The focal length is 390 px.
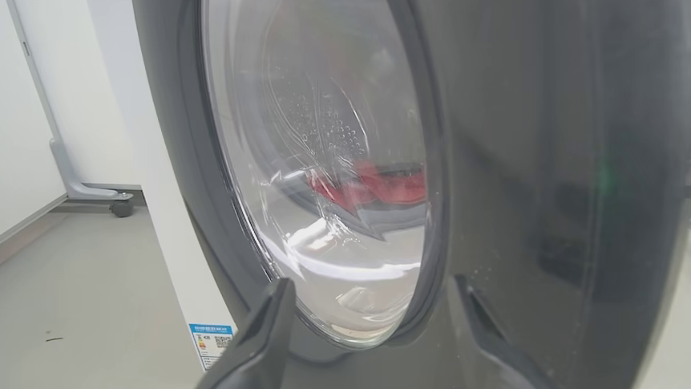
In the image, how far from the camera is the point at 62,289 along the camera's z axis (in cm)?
72.2

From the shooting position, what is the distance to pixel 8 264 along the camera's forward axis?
775 millimetres

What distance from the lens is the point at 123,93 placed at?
42.5 cm

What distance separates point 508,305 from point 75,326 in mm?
754

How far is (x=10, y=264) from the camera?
2.545 ft

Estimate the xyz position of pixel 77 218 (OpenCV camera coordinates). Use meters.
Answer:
(-0.650, 0.059, 0.973)

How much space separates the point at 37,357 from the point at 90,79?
0.650 m

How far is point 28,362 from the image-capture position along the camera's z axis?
22.37 inches

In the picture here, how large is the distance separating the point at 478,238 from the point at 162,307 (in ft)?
2.391

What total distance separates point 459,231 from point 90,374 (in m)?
0.655

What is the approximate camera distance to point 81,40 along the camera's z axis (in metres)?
0.925

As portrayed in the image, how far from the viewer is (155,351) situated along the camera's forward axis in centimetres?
61.1

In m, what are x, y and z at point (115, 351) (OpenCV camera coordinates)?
(-0.364, 0.247, 0.604)

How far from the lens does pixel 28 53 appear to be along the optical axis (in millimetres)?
944

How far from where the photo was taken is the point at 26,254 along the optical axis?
0.811 meters

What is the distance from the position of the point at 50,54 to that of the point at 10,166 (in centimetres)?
26.8

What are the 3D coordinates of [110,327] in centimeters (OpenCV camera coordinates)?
(-39.4, 22.3, 64.8)

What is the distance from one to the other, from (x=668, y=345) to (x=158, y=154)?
0.926 meters
